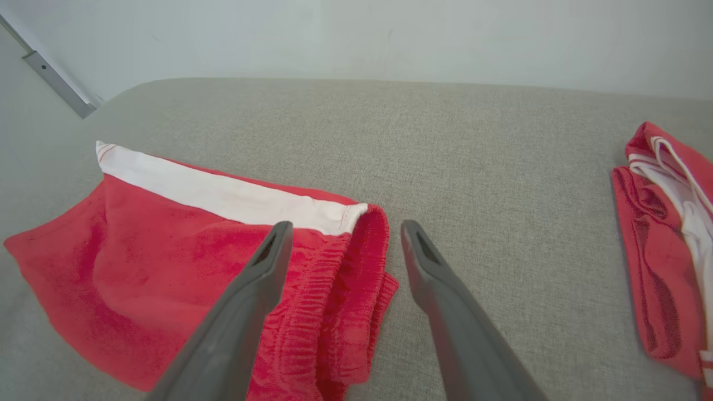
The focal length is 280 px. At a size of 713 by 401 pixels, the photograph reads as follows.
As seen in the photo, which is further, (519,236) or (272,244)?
(519,236)

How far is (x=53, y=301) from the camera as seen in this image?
0.187 metres

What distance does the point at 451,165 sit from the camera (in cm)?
22.4

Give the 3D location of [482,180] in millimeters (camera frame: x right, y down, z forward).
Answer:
(99, -14, 211)

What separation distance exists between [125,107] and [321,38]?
0.343m

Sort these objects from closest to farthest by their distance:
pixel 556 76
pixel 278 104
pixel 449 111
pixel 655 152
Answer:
pixel 655 152, pixel 449 111, pixel 278 104, pixel 556 76

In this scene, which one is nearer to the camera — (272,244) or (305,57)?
(272,244)

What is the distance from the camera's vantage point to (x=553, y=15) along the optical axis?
0.362 metres

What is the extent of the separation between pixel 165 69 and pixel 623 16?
2.952 ft

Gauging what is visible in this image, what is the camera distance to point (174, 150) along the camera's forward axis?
298 mm

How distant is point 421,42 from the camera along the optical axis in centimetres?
44.5

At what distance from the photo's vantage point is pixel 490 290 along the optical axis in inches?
6.36

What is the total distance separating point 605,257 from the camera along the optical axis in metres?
0.163

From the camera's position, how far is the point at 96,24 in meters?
0.624

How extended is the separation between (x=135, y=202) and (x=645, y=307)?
1.203 feet

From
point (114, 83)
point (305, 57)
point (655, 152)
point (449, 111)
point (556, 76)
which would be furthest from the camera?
point (114, 83)

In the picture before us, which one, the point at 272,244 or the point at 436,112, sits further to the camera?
the point at 436,112

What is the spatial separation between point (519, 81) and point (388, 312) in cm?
45.3

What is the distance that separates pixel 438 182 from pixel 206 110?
305 millimetres

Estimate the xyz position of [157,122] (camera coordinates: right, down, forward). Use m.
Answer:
(-0.257, -0.101, 0.350)

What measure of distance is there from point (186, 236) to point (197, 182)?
0.051 m

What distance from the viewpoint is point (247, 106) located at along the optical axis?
33.7cm

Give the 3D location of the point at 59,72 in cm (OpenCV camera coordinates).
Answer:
(-91.3, -39.4, 78.6)
